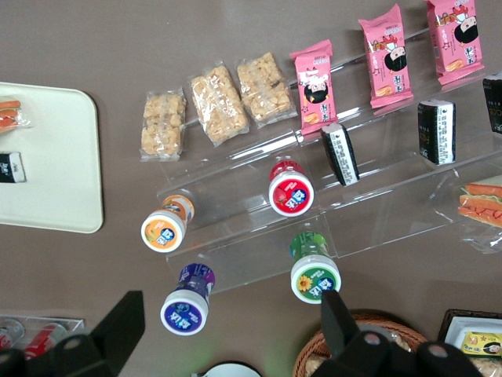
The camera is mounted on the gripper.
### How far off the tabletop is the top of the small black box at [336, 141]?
14.4 cm

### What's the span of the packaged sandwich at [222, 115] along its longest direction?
10.9 cm

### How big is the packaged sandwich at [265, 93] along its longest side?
10.1 cm

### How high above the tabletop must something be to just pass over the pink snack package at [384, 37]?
6.7 cm

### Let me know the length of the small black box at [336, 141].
8.0 cm

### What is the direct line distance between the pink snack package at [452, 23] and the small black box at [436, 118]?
14.7 cm

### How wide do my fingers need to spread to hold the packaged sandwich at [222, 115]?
7.2 cm

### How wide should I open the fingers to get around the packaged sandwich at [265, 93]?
7.1 cm

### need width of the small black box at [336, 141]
3.0 cm

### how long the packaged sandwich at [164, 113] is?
11.4 cm

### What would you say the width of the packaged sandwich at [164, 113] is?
6.4 cm

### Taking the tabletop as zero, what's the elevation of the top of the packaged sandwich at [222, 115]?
5.4 cm

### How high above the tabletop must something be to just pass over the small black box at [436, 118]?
14.4 cm

